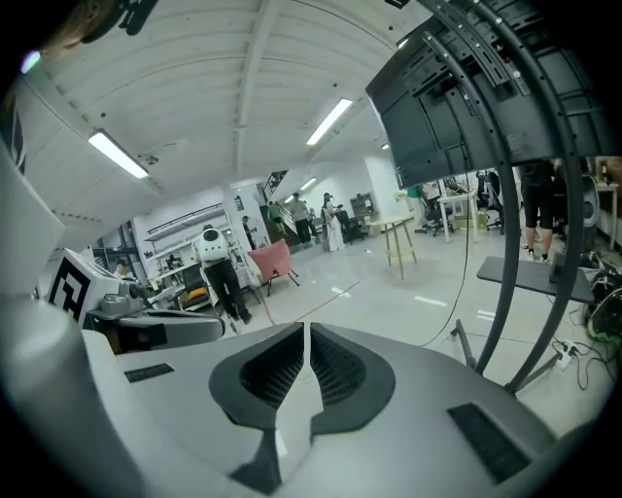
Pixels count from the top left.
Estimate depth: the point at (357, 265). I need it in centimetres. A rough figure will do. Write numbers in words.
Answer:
two hundred fifty-three centimetres
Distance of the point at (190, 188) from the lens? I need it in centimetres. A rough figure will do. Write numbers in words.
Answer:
two hundred seventy-eight centimetres
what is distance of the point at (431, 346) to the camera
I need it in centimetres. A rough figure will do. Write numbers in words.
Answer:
sixty-nine centimetres
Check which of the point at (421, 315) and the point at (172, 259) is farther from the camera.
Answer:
the point at (172, 259)
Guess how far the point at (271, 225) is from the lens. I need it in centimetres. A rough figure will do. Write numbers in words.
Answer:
four hundred twenty-two centimetres
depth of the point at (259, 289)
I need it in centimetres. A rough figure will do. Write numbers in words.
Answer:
two hundred eighty-six centimetres
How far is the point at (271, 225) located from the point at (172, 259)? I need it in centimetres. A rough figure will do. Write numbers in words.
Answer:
two hundred sixty-seven centimetres
